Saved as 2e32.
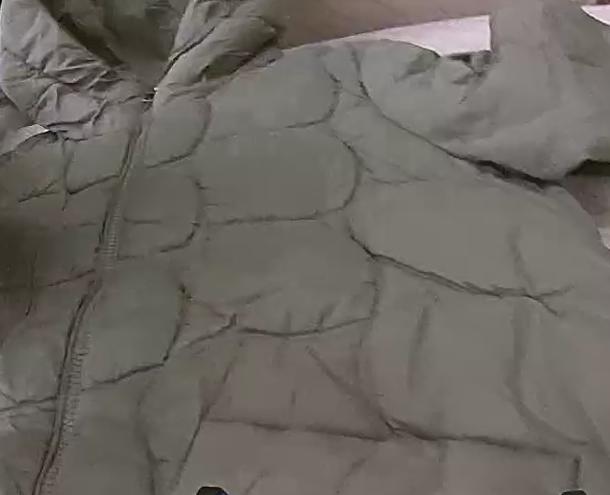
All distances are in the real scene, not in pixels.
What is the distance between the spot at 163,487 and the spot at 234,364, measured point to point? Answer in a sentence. The straight-line distance between the spot at 163,487 and the spot at 234,364 is 6.1 cm.
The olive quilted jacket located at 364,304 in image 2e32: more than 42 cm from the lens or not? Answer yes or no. No
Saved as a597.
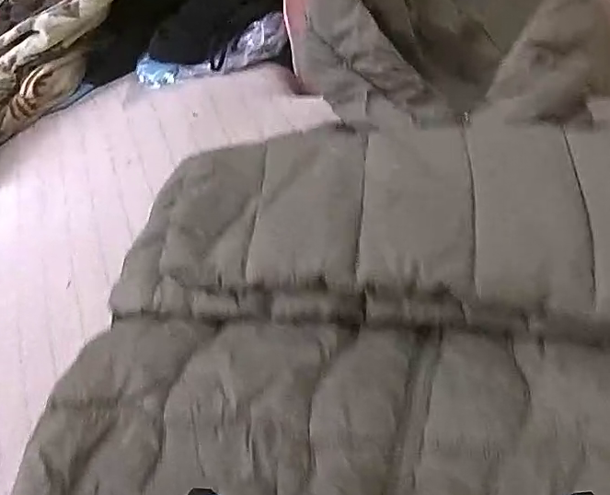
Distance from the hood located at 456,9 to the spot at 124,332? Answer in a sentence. Going straight from the spot at 124,332 to the hood located at 456,9 covers 43.3 cm.
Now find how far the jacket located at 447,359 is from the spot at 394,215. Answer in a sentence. The spot at 394,215 and the jacket located at 447,359 are 9.7 cm apart.
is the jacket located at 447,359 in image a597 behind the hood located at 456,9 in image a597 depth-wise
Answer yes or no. No
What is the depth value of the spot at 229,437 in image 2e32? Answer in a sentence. The z-distance from the camera to the spot at 229,437 in image 2e32 is 20.8 cm.
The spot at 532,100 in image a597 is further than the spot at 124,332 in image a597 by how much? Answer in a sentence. Seen from the camera, the spot at 532,100 in image a597 lies further off than the spot at 124,332 in image a597 by about 6.6 cm.
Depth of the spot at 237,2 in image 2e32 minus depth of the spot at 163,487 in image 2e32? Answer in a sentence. The spot at 237,2 in image 2e32 is farther from the camera than the spot at 163,487 in image 2e32 by 28.1 cm.
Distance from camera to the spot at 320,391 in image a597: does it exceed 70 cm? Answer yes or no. No
